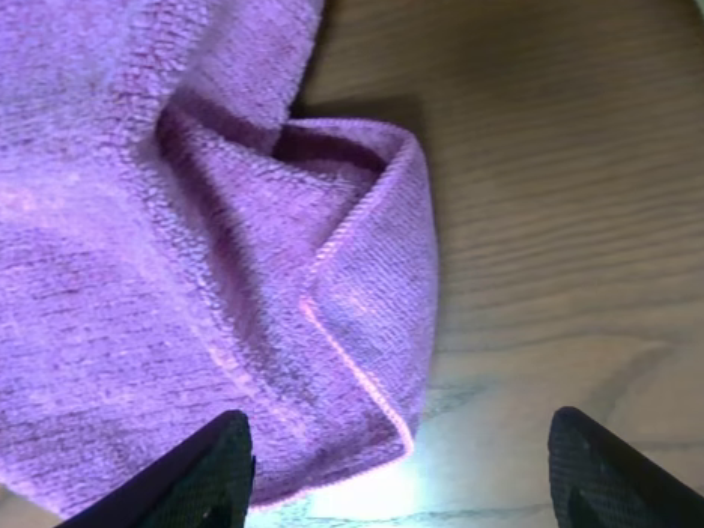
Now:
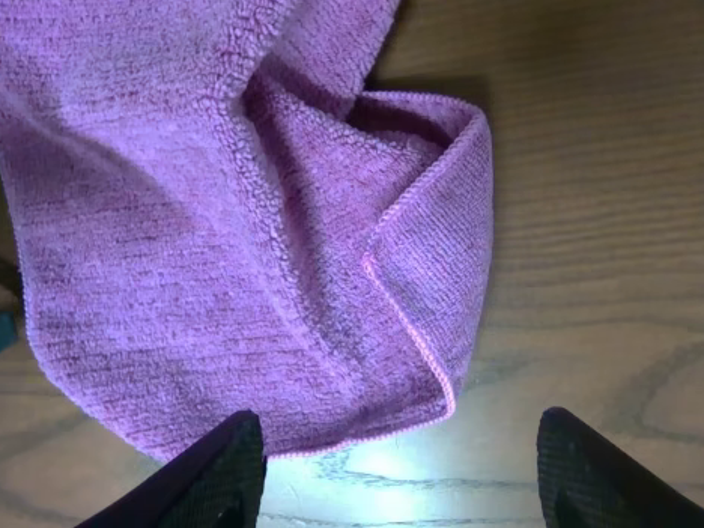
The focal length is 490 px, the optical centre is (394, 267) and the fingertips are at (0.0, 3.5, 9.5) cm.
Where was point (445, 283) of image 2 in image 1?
[389, 320]
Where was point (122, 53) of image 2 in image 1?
[14, 96]
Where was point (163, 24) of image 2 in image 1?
[57, 62]
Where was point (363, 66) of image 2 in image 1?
[285, 95]
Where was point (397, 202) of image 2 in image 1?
[332, 238]
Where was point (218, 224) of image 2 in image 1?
[145, 272]
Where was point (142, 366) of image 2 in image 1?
[74, 431]
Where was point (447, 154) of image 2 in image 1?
[380, 183]
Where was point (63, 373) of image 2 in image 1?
out of view
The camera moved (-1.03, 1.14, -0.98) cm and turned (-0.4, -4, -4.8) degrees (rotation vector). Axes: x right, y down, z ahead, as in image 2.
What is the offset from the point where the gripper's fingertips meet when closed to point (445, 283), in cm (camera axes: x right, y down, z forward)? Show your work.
Match in image 1: (389, 320)
Lens distortion: small
With the camera's turn undone = (389, 320) rotated by (0.4, 4, 4.8) degrees = (419, 317)
Parallax in y = 317 − 283 = 34 px
Pixels from centre = 317 − 267 = 50 px
Depth = (focal length × move down − pixels from centre × move ahead) ÷ parallax = (490 × 1.14 − 50 × (-0.98)) ÷ 34 = (558.6 − (-49)) ÷ 34 = 607.6 ÷ 34 = 17.9 cm
Right of the camera = (x − centre x) × depth ÷ focal length = (445 − 394) × 17.9 ÷ 490 = 1.9 cm
Down from the camera = (y − centre y) × depth ÷ focal length = (283 − 267) × 17.9 ÷ 490 = 0.6 cm
From the fingertips = (right, down, depth) − fingertips = (1.9, 0.6, 17.9) − (0.0, 3.5, 9.5) = (1.9, -2.9, 8.4) cm
Would closing now pinch that exact spot? no
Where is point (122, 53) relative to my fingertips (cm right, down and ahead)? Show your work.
Match in image 1: (14, 96)
Lens distortion: small
With the camera's turn undone = (14, 96) rotated by (0.4, 4, 4.8) degrees = (80, 72)
Parallax in x = 80 − 122 = -42 px
Pixels from centre = 80 − 394 = -314 px
Depth = (focal length × move right − pixels from centre × move ahead) ÷ parallax = (490 × (-1.03) − (-314) × (-0.98)) ÷ (-42) = (-504.7 − 307.72) ÷ (-42) = -812.42 ÷ (-42) = 19.3 cm
Right of the camera ≈ -10.8 cm
Down from the camera ≈ -8.6 cm
From the fingertips = (right, down, depth) − fingertips = (-10.8, -8.6, 19.3) − (0.0, 3.5, 9.5) = (-10.8, -12.1, 9.8) cm
Would closing now pinch that exact spot? no
